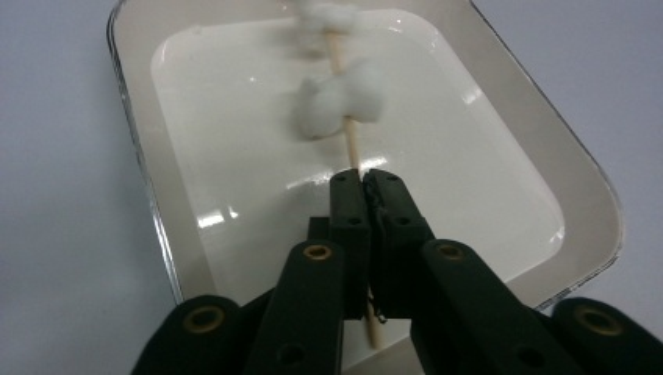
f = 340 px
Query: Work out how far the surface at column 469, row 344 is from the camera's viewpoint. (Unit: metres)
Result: 0.05
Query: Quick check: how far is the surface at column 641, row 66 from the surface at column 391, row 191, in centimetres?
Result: 22
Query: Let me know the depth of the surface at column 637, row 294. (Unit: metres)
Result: 0.13
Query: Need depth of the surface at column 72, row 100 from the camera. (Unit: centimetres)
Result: 11
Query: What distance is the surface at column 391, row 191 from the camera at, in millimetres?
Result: 87
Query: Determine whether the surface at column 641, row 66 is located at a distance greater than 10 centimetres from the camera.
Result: Yes
